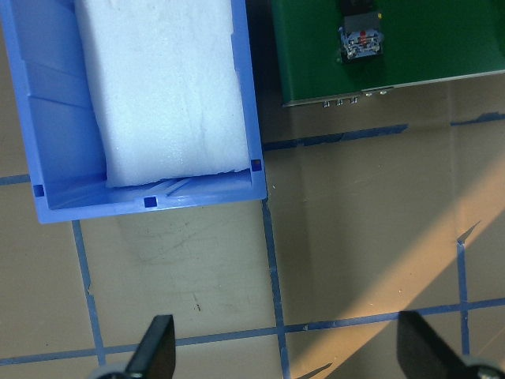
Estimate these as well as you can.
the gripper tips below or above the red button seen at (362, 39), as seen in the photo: Below.
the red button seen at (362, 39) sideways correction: Right by 91 millimetres.
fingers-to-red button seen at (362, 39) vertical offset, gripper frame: Up by 182 millimetres.
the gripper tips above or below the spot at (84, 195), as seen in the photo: Below.
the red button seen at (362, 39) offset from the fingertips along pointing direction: 217 millimetres.
